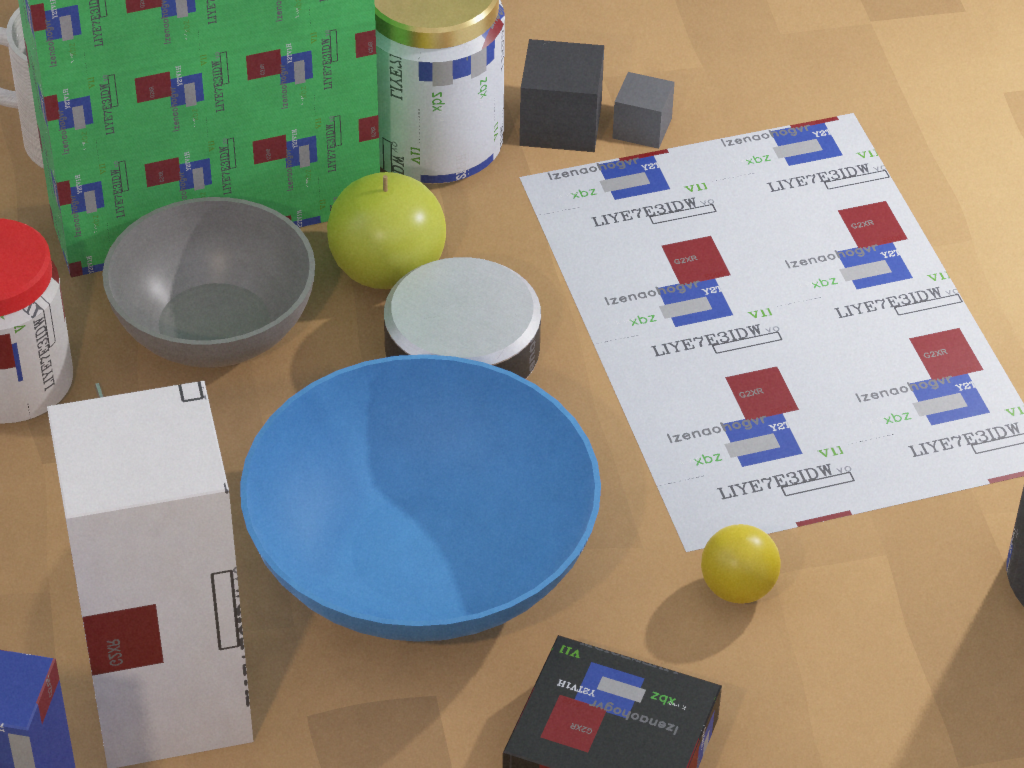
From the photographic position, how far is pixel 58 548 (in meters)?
1.371

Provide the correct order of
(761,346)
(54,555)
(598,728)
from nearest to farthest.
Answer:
(598,728)
(54,555)
(761,346)

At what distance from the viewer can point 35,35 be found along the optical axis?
1.380 m

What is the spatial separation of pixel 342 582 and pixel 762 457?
0.237 metres

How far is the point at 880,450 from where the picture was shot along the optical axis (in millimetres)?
1424

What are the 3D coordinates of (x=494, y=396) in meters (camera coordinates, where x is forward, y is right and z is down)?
(1.393, -0.009, 0.007)

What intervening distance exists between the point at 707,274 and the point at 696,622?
251mm

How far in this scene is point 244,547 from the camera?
1373mm

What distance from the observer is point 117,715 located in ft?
4.096

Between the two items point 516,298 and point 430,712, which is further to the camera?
point 516,298

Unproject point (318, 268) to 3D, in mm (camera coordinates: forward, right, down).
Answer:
(1515, -109, -65)

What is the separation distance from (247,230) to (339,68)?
106mm

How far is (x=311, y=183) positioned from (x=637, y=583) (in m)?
0.319

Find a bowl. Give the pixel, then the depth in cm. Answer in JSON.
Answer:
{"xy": [209, 280], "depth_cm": 149.8}

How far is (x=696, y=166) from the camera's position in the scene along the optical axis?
5.176ft

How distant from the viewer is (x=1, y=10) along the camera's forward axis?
1670mm

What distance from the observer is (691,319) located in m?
1.490

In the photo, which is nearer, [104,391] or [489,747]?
[489,747]
